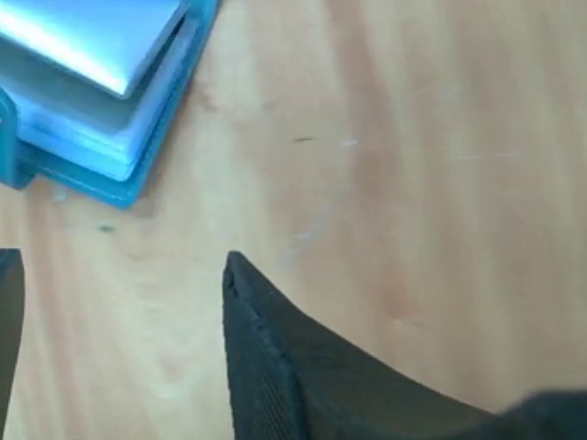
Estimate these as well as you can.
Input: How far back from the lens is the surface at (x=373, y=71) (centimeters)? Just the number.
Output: 28.7
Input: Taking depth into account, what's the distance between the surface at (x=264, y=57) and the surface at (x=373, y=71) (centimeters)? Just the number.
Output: 4.2
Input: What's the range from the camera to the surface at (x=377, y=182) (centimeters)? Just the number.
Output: 28.8
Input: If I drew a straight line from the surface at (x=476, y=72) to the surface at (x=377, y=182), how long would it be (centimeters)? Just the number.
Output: 5.3
